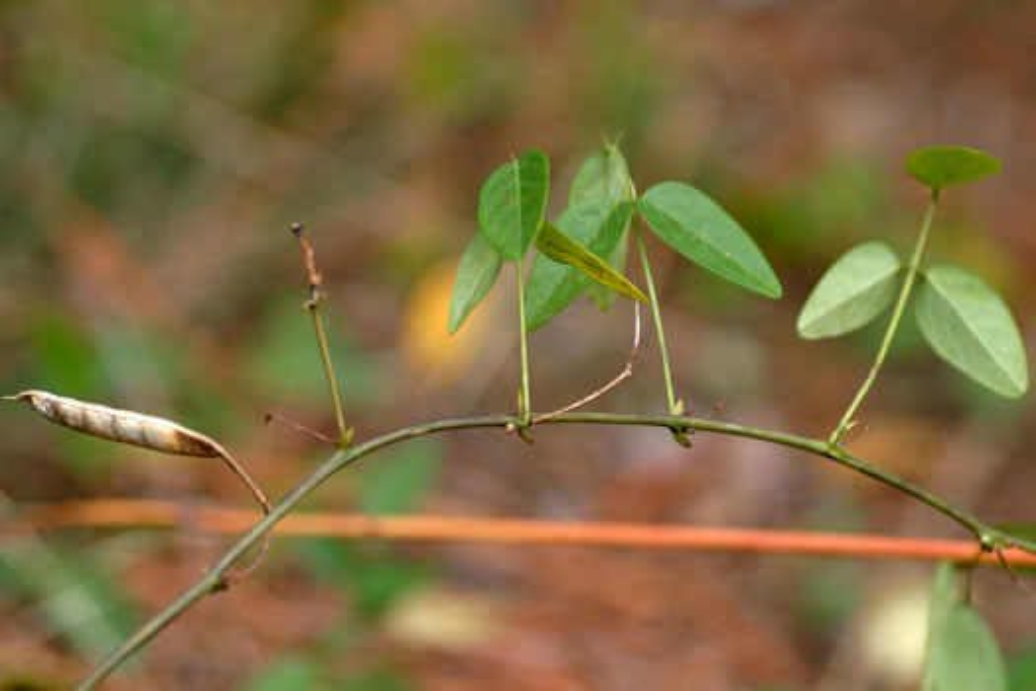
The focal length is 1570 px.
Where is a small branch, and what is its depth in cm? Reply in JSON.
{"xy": [320, 330], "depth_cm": 27.8}
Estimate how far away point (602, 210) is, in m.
0.298
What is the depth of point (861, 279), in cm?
31.3
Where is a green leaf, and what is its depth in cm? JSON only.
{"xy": [707, 235], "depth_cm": 29.4}
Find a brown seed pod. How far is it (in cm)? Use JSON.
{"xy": [119, 425], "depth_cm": 27.2}
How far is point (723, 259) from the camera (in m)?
0.290
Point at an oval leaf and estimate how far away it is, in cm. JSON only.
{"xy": [604, 186], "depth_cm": 31.7}
